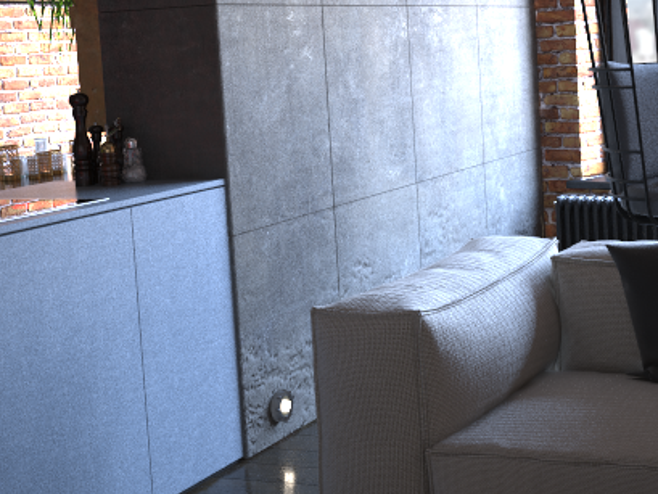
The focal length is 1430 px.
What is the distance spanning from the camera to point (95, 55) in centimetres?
447

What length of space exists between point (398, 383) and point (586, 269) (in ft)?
2.56

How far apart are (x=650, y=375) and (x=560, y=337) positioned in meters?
0.36

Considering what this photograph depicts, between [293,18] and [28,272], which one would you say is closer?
[28,272]

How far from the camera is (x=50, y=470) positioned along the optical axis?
11.3ft

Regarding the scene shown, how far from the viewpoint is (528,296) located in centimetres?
347

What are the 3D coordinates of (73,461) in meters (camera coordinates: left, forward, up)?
(0.62, 3.52, -0.52)

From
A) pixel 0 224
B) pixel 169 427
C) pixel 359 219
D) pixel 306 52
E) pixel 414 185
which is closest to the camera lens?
pixel 0 224

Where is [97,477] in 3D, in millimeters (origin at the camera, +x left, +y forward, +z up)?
(574, 3613, -571)

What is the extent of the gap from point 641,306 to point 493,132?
116 inches

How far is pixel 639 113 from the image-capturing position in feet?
15.6

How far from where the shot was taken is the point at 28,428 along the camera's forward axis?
11.1ft

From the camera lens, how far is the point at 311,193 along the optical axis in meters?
4.63

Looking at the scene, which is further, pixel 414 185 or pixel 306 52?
pixel 414 185

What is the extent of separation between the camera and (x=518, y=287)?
3462mm

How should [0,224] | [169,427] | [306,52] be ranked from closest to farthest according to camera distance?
[0,224]
[169,427]
[306,52]

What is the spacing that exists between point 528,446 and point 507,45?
3.68m

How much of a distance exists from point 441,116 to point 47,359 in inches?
102

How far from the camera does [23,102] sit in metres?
8.09

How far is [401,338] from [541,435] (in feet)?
1.17

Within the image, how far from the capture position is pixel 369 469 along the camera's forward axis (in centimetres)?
305

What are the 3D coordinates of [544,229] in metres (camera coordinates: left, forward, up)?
(-1.04, 6.84, 0.09)

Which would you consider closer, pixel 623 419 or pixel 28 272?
pixel 623 419
